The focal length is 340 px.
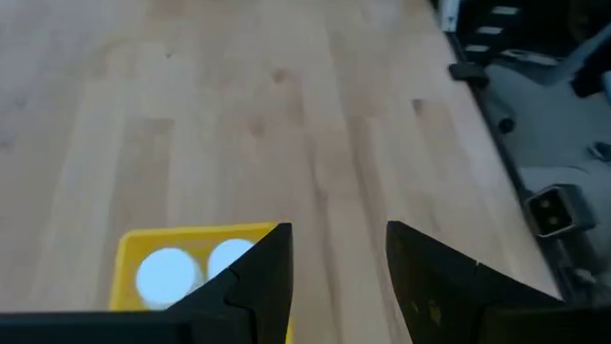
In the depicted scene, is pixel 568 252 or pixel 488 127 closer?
pixel 568 252

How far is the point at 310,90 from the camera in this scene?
16.28 inches

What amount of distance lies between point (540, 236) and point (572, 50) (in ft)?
3.95

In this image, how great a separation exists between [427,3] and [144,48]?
1.420ft

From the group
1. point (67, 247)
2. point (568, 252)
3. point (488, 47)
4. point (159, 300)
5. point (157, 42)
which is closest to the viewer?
point (159, 300)

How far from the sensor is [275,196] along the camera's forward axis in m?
0.34

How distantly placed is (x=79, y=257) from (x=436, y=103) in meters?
0.42

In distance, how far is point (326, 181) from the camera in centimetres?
35.3

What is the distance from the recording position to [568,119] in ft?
5.26

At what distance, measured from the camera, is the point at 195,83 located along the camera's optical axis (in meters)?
0.39

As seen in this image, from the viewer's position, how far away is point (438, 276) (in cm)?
7.1

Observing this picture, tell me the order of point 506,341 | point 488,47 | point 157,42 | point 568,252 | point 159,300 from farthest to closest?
point 488,47 → point 157,42 → point 568,252 → point 159,300 → point 506,341

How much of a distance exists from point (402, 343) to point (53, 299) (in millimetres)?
280

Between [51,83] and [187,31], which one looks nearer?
[51,83]

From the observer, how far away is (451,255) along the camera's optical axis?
0.257 ft

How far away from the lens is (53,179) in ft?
1.00

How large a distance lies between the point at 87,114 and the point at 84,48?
9.9cm

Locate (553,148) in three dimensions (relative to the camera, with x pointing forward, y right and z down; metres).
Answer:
(1.497, 1.093, -0.103)

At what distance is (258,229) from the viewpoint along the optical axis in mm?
256

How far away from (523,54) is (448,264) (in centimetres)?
144.9

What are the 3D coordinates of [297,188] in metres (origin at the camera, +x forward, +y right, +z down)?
(0.343, -0.008, 0.017)

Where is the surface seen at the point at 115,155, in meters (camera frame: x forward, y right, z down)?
(0.328, -0.183, -0.016)

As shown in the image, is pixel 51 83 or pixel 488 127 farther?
pixel 488 127
